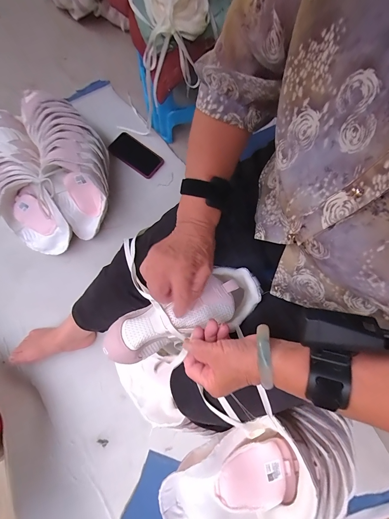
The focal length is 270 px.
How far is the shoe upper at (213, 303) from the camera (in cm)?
39.4
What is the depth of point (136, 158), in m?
0.821
